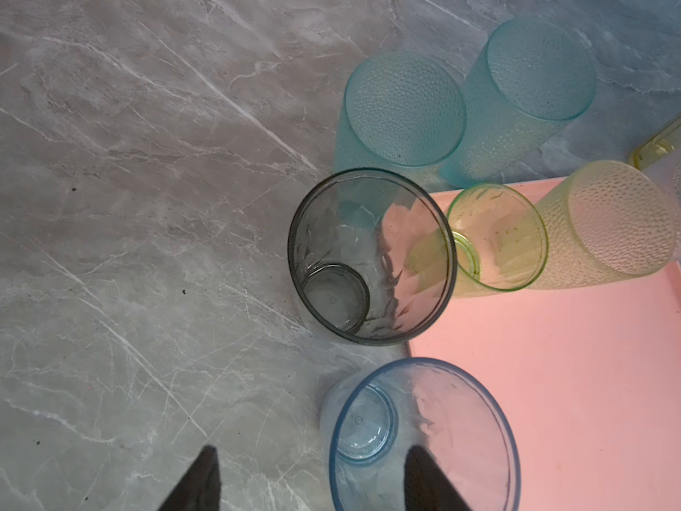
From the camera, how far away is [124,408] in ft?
0.852

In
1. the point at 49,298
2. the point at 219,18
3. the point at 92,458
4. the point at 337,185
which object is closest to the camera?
the point at 337,185

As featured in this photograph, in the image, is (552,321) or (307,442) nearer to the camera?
(307,442)

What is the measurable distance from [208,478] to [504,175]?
0.367 metres

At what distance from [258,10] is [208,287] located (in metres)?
0.274

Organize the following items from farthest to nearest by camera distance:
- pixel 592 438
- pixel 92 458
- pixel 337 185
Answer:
pixel 592 438 > pixel 92 458 > pixel 337 185

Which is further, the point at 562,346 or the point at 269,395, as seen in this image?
the point at 562,346

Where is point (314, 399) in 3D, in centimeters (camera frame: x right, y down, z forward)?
(-2.2, 10.6, 28.6)

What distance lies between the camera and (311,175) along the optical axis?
13.24 inches

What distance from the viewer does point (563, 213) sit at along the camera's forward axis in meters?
0.249

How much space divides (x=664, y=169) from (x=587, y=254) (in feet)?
0.305

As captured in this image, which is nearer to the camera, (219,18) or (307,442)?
(307,442)

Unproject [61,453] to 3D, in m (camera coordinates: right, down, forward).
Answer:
(-0.200, 0.132, 0.245)

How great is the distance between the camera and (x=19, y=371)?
0.831 feet

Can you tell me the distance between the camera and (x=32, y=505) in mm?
235

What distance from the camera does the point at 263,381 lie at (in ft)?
0.926

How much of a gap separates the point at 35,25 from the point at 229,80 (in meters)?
0.187

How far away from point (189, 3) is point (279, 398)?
368 millimetres

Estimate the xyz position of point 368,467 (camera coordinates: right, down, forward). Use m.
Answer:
(0.019, 0.145, 0.268)

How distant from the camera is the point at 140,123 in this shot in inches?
12.62

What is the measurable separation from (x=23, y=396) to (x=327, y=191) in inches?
10.48

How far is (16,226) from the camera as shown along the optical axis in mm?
279

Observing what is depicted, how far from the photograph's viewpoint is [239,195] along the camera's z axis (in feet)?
1.046
